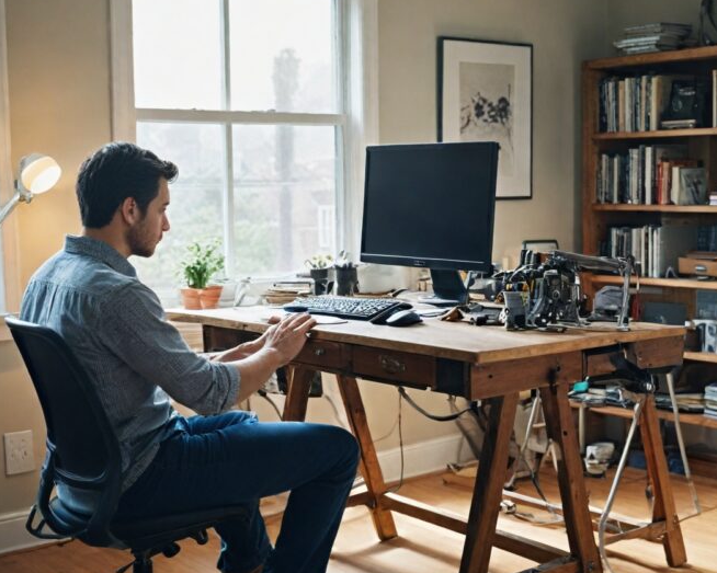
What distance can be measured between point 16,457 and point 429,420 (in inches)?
73.2

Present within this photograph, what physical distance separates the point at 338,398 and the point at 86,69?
66.2 inches

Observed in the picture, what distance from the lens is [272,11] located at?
14.5 feet

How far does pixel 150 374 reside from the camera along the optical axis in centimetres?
252

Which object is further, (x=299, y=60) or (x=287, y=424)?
(x=299, y=60)

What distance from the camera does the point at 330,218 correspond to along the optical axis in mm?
4640

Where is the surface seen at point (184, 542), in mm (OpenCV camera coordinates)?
(-623, 920, 3899)

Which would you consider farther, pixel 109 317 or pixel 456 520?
pixel 456 520

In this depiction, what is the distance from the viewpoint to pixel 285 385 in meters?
4.03

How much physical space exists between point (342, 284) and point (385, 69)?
125 centimetres

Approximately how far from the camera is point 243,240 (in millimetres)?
4399

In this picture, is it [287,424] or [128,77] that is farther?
[128,77]

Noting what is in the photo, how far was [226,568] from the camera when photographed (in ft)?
10.6

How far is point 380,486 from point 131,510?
1454mm

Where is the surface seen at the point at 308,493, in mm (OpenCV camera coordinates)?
(-131, 544, 2851)

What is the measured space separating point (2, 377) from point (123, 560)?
0.75 metres

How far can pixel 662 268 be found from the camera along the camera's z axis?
493 centimetres

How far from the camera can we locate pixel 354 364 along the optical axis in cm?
307

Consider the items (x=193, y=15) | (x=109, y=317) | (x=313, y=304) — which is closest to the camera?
(x=109, y=317)

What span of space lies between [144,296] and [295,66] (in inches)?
86.0

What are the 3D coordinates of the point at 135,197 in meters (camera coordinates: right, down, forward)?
(-0.55, -0.22, 2.68)

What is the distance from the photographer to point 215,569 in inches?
142

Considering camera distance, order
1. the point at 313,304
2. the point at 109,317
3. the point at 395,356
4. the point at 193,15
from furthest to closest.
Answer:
1. the point at 193,15
2. the point at 313,304
3. the point at 395,356
4. the point at 109,317
